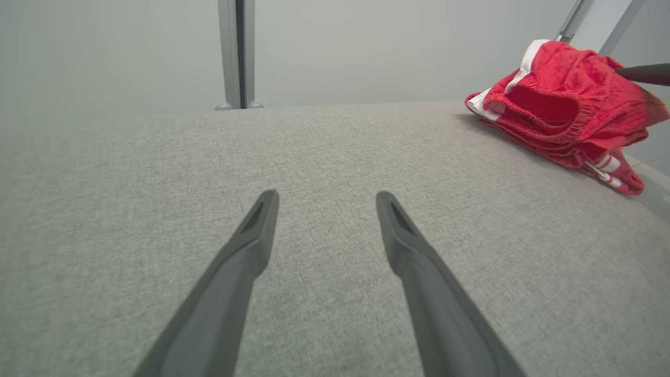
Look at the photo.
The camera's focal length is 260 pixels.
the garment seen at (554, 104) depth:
11 in
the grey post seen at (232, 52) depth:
21 in
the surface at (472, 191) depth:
8 in
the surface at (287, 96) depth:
25 in
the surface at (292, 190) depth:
7 in
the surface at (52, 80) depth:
17 in
